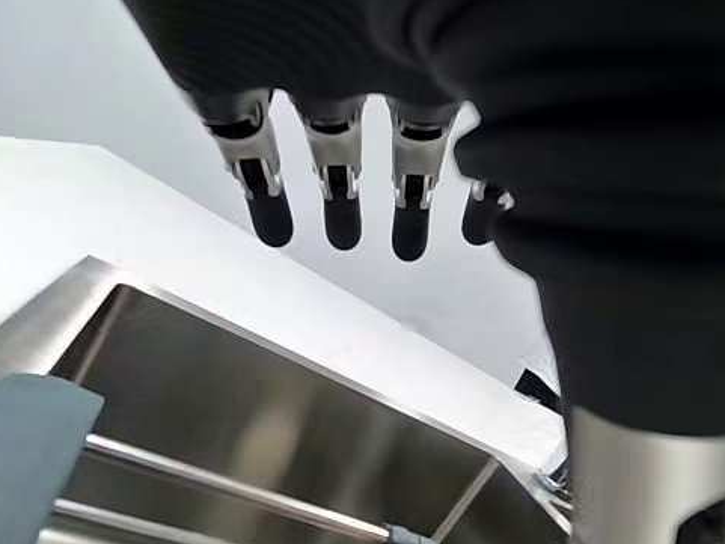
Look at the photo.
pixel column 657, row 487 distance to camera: 5.2 cm
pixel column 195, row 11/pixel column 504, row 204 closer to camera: pixel column 195, row 11
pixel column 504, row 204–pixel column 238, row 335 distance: 24.9 cm
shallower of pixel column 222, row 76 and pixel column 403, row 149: pixel column 222, row 76
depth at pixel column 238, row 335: 35.0 cm
